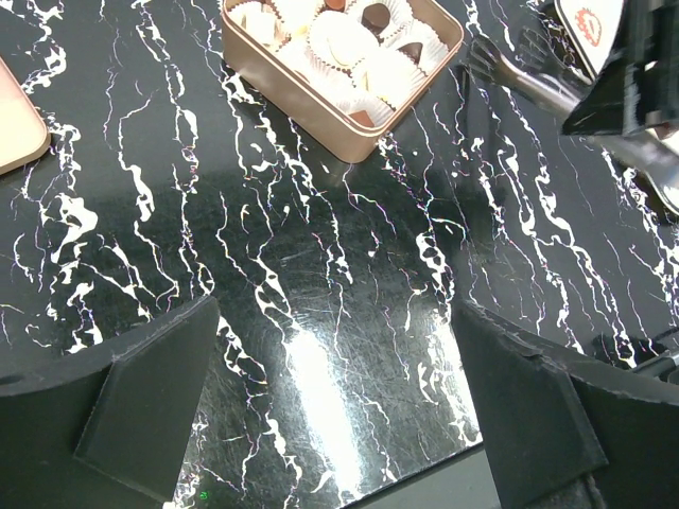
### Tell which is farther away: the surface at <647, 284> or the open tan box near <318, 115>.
Probably the surface at <647, 284>.

